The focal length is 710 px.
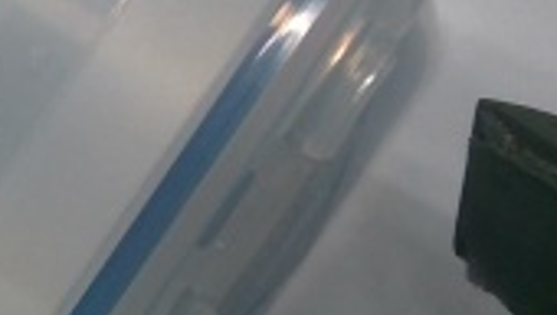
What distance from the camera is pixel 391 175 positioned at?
0.16 metres

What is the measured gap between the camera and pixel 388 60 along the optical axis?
160 millimetres

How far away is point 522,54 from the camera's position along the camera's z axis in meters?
0.15

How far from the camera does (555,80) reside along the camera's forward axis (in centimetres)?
15.2

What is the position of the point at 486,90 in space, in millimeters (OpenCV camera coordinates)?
(41, -14, 155)

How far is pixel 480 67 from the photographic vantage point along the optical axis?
157mm

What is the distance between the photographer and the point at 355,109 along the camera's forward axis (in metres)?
0.16

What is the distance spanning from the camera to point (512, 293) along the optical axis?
0.313 ft

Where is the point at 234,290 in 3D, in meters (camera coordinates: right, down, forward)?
(-0.010, 0.029, 0.160)

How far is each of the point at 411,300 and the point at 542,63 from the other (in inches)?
2.09

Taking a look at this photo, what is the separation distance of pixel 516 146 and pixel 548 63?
0.07 metres

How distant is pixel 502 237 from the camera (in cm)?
9.5

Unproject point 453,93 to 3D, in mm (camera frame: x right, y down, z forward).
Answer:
(35, -14, 157)

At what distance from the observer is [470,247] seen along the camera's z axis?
102 mm

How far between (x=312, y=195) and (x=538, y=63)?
5.1 centimetres
